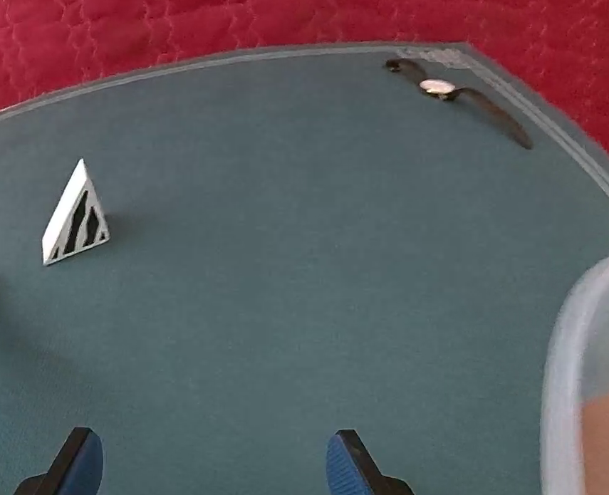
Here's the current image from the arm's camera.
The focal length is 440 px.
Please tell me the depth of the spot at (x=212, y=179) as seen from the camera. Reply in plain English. It's roughly 27.2 cm from the lens.
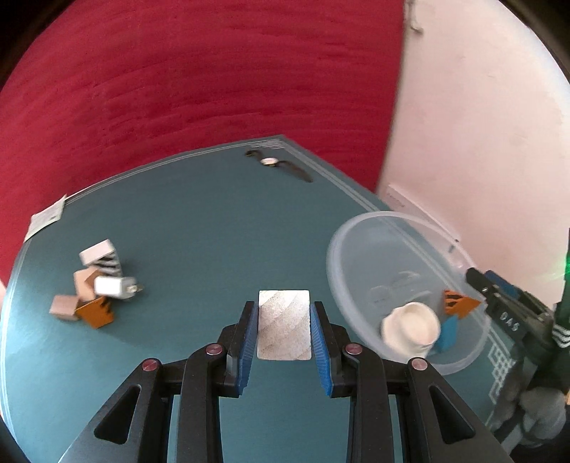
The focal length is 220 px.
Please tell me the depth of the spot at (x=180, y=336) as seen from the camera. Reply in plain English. It's roughly 18.2 cm from the lens.
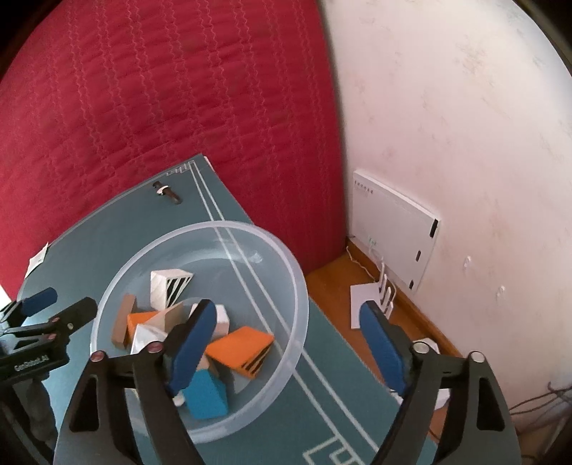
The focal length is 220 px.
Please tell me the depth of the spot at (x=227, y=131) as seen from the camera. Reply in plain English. It's roughly 58.2 cm from the lens.
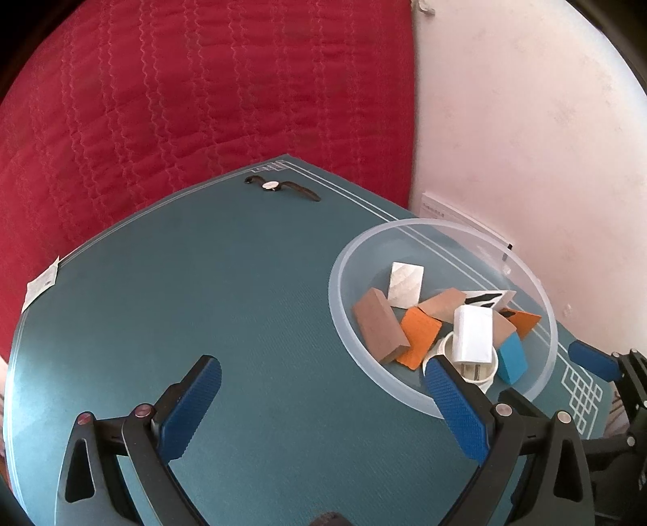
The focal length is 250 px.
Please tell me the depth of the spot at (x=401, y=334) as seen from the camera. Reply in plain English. It's roughly 17.6 cm from the lens.
